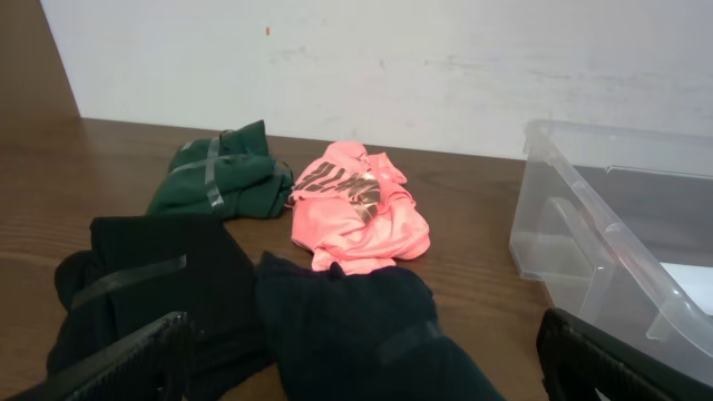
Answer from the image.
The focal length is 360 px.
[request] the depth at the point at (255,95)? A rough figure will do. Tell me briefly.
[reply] 58 cm.
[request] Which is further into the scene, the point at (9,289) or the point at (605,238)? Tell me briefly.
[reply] The point at (9,289) lies farther out.
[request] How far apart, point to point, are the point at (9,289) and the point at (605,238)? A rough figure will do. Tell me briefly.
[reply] About 45 cm, straight-line.
